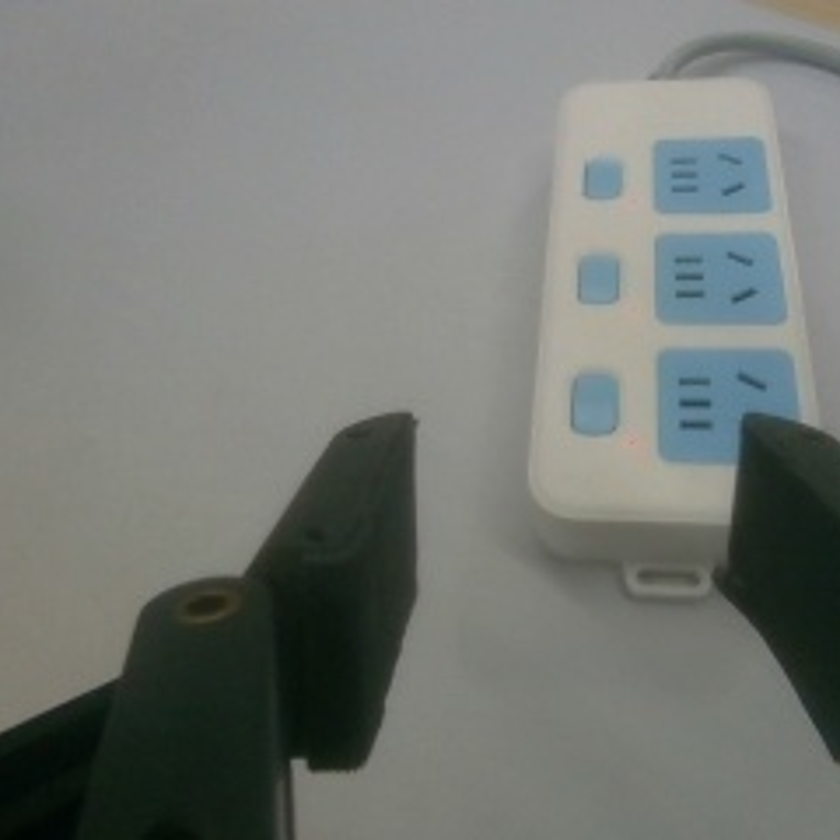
- How far away does the power strip @ 673,351 sit from the point where this was shot?
- About 7.9 inches
- Compared to 1.3 inches, is the power strip @ 673,351 wider?
- Yes
